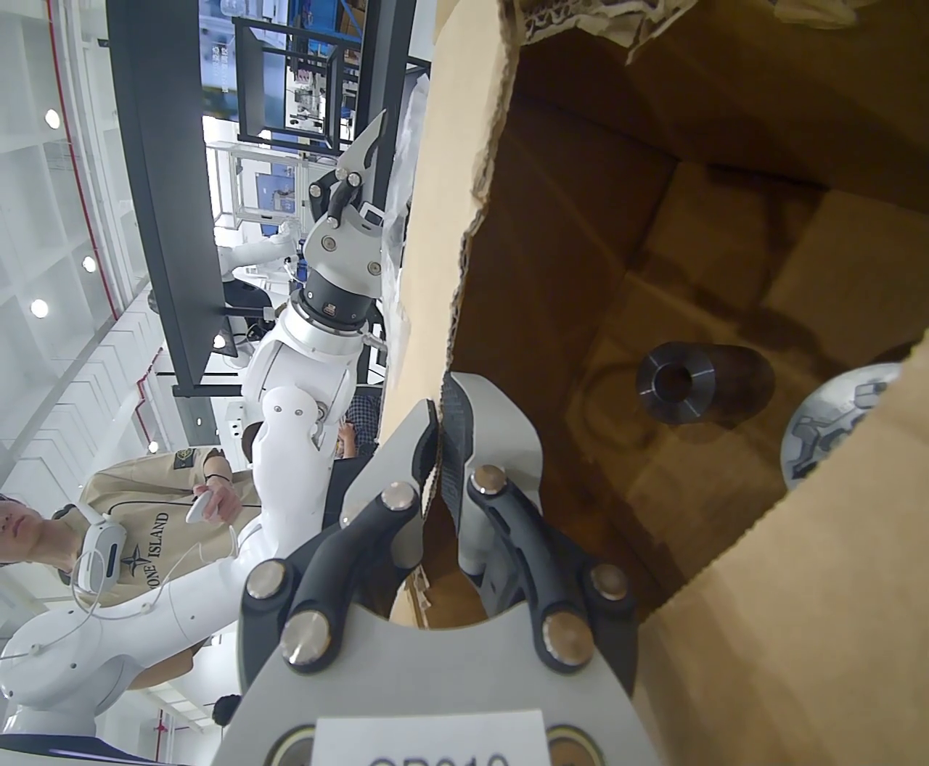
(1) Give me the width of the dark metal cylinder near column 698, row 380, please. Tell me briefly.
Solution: Something like 3.6 cm.
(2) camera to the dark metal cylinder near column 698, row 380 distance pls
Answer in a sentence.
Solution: I'd say 15.1 cm.
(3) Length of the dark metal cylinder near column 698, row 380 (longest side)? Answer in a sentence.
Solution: It comes to about 6.3 cm.
